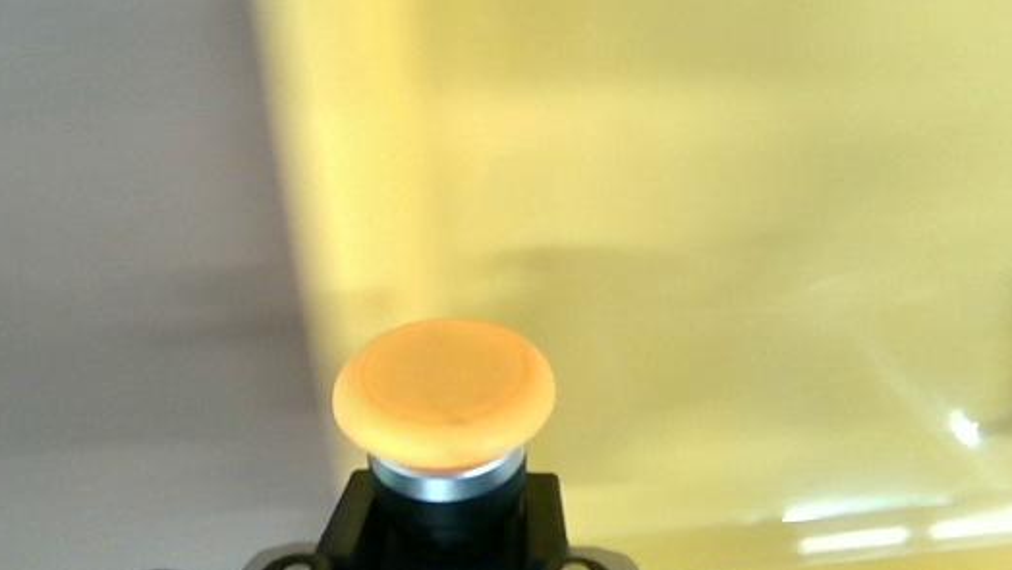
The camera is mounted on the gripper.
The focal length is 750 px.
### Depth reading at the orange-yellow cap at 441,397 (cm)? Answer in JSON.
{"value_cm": 12.9}

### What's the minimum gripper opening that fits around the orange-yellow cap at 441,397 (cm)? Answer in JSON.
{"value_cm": 3.8}

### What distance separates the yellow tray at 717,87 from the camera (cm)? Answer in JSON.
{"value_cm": 18.5}

